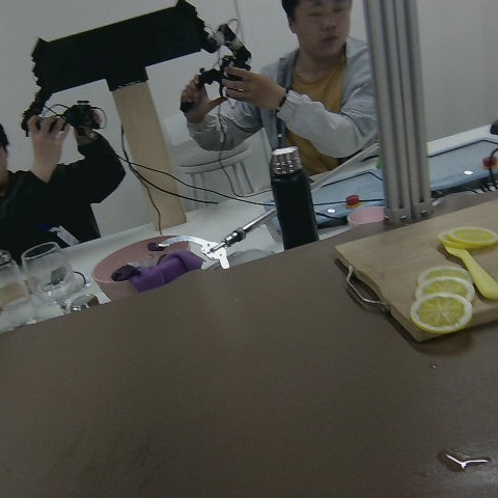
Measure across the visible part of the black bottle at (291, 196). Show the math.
Real span ≈ 5.8 cm
Edges: (275, 200), (311, 193)
Apparent span = √((311 - 275)² + (200 - 193)²) = 37 px
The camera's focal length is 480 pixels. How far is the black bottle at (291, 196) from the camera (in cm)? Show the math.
Depth = focal length × real span / apparent span = 480 × 5.8 / 37 = 75.2 cm
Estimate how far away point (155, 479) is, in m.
0.394
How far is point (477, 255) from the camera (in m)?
0.523
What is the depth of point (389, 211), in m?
0.715
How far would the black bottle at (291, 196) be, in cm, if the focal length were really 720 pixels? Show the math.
Depth = focal length × real span / apparent span = 720 × 5.8 / 37 = 112.9 cm
